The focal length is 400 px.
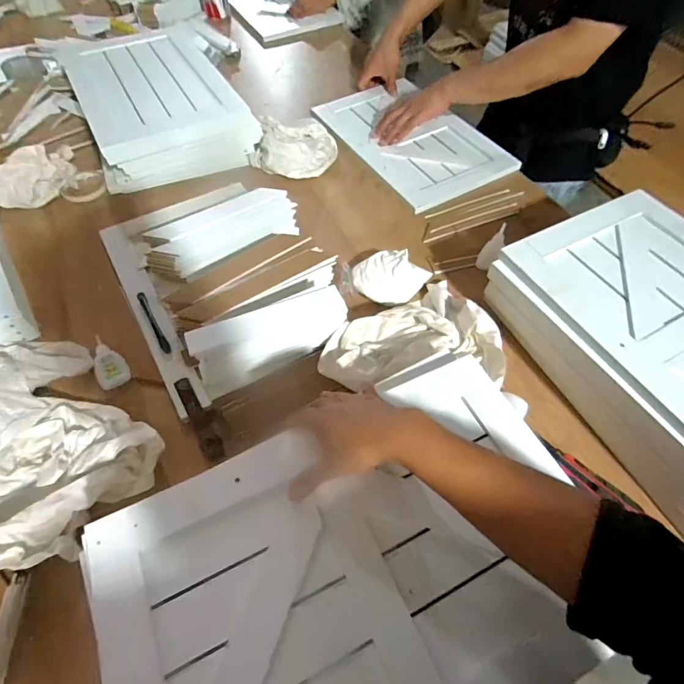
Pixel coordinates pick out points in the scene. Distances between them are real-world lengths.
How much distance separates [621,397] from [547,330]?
11.4cm

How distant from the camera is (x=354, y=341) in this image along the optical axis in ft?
1.853

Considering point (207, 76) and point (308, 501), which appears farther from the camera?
point (207, 76)

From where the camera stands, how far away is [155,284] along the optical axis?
64.8 centimetres

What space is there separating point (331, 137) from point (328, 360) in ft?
1.901

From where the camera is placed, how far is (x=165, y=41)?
0.911 metres

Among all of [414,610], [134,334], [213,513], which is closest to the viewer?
[414,610]

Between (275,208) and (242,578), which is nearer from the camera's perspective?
(242,578)

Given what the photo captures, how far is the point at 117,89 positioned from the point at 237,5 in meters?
0.735

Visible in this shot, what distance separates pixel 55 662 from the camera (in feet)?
1.315

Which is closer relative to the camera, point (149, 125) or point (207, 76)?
point (149, 125)

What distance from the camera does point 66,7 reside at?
49.62 inches

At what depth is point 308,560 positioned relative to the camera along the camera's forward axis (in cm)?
33.9

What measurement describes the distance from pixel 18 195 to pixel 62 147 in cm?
13.6

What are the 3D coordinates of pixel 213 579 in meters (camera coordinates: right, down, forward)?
(-0.109, 0.201, 0.336)

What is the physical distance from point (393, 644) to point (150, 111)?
2.923 ft

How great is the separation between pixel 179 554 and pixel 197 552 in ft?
0.051

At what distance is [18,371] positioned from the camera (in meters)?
0.529

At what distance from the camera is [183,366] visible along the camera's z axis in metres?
0.565

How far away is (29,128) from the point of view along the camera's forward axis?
0.872 m

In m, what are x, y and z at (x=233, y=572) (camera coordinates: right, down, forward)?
(-0.092, 0.196, 0.339)

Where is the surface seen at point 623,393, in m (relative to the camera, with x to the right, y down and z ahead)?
(0.321, 0.059, 0.453)

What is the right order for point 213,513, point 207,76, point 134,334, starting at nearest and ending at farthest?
point 213,513, point 134,334, point 207,76
